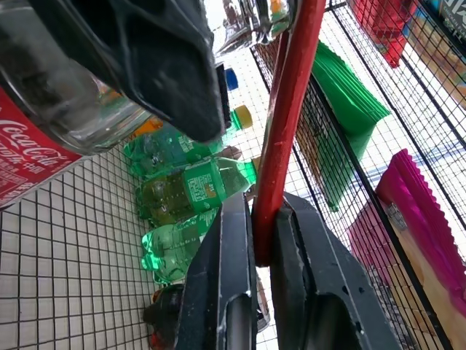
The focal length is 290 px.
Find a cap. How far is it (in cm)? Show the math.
Location: (242, 111)
Edges: (239, 106), (248, 127)
Apparent size = √((248 - 239)² + (127 - 106)²) = 23 px
Actual size ≈ 2.9 cm
Distance = focal length · actual size / apparent size = 290 · 2.9 / 23 = 36.6 cm
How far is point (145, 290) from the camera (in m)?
0.31
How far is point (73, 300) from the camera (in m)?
0.21
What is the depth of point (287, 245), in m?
0.07
